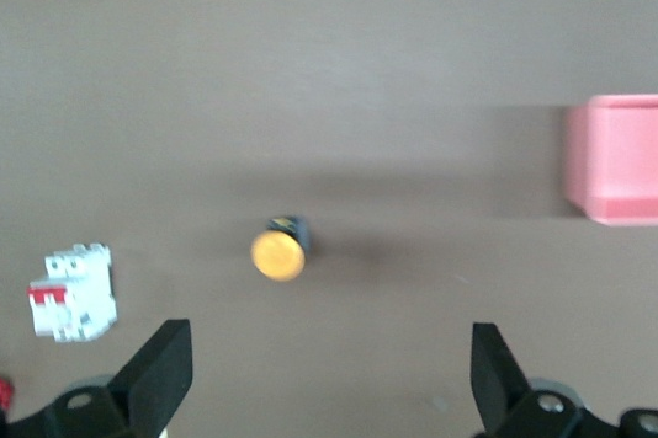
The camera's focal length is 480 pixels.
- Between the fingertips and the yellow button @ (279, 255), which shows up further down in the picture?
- The fingertips
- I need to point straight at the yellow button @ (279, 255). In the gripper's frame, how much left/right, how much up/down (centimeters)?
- 5.9 cm to the left, 4.2 cm down
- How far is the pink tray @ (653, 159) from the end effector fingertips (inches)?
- 16.8 in
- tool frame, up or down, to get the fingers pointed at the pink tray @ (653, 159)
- Up
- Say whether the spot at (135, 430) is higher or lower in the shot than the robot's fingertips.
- Lower
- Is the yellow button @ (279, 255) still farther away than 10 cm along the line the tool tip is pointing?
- Yes
